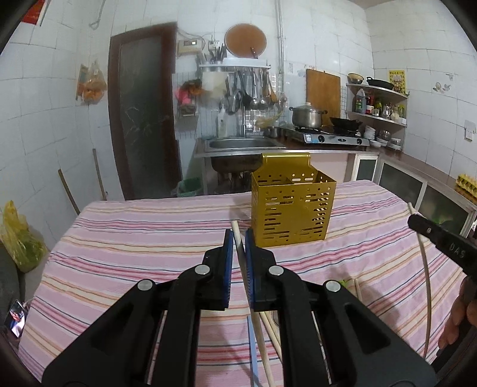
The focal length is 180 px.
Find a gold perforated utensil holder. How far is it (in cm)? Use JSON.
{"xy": [292, 195], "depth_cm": 30.2}
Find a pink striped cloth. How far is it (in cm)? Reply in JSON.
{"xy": [116, 245], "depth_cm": 31.5}
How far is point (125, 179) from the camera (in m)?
1.553
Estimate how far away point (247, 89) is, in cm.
133.9
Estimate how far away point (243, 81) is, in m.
1.313
